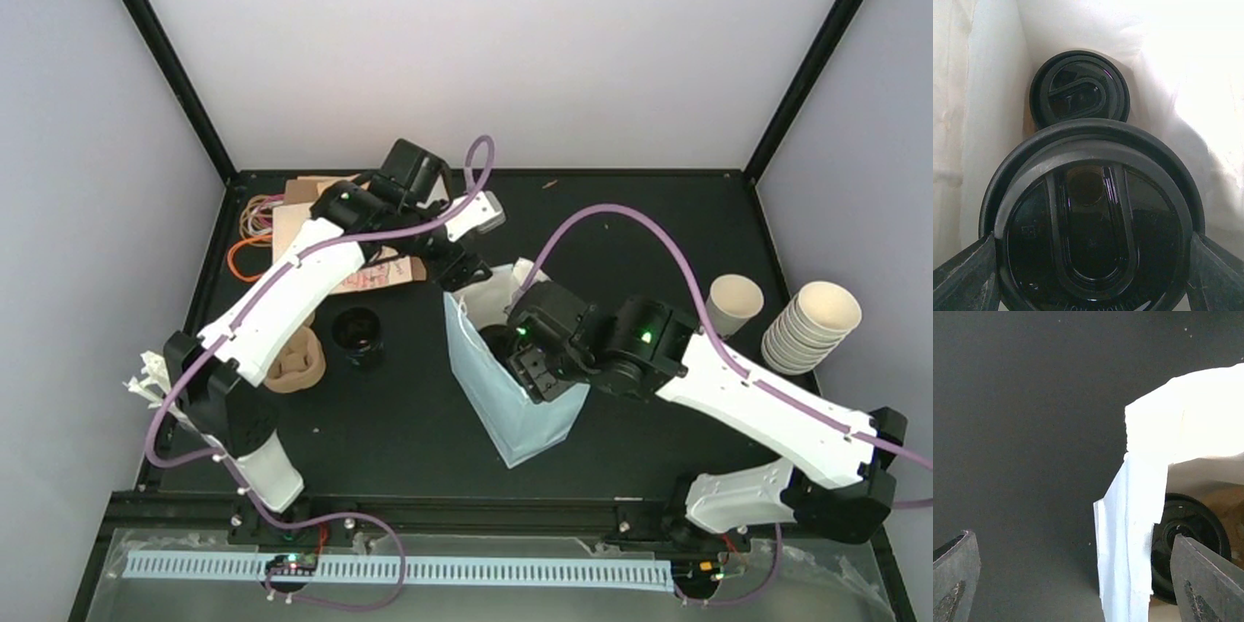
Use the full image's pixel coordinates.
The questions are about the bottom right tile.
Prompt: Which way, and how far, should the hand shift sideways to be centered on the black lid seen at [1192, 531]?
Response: 9 centimetres right.

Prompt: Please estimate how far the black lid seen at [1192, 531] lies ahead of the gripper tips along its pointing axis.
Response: About 9 centimetres.

